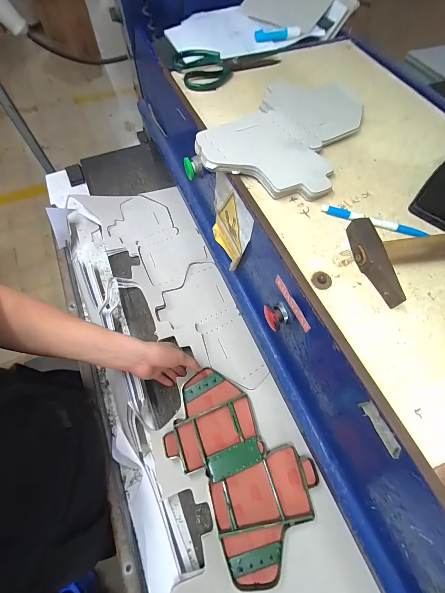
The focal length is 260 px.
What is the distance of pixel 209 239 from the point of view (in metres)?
0.570

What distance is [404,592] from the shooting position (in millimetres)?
324

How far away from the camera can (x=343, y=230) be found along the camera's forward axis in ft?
1.120

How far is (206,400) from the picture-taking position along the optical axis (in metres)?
0.498

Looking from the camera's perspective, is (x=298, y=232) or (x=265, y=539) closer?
(x=298, y=232)

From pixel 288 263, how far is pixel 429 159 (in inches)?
12.75

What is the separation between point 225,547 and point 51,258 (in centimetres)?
187.3

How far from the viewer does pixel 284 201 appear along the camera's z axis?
36.5cm

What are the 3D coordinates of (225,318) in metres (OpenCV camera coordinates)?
(0.006, 0.051, 0.597)

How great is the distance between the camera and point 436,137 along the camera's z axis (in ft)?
1.393

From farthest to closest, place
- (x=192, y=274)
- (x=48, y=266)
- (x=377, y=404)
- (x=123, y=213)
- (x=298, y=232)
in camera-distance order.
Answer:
(x=48, y=266) → (x=123, y=213) → (x=192, y=274) → (x=298, y=232) → (x=377, y=404)

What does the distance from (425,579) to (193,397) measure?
1.204 feet

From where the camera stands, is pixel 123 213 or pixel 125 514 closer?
pixel 125 514

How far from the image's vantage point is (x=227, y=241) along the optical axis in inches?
19.76

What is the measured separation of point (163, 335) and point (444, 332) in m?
0.458

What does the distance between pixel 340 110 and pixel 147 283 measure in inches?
19.84

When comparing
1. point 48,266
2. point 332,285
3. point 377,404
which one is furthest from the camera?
point 48,266

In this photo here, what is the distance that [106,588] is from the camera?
0.944m

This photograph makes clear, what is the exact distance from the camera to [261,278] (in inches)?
15.80

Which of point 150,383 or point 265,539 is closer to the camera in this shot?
point 265,539

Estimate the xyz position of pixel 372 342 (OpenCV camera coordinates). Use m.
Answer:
(0.162, 0.049, 0.277)

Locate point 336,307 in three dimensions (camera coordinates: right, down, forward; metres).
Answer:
(0.130, 0.013, 0.293)

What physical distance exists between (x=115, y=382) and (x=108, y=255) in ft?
1.036
